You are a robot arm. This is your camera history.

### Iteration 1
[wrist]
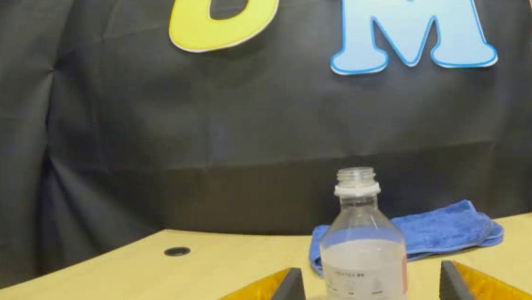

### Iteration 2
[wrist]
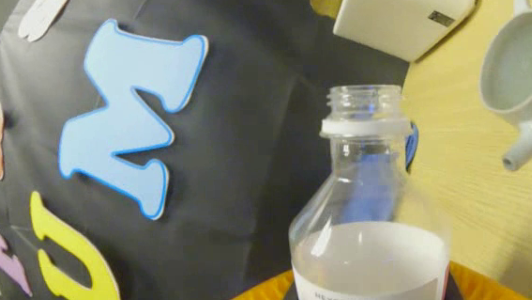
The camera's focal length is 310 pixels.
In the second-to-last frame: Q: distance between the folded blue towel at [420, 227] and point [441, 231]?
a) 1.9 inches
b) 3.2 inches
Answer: a
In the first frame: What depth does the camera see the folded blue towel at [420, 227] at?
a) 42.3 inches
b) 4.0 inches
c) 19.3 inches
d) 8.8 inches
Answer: c
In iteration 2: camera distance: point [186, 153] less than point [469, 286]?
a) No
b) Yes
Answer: a
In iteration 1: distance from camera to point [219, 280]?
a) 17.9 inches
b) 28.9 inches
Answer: a
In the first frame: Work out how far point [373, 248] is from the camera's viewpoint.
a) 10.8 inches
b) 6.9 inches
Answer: b
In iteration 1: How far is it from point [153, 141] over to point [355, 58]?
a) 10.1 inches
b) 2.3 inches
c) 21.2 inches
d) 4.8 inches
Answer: c
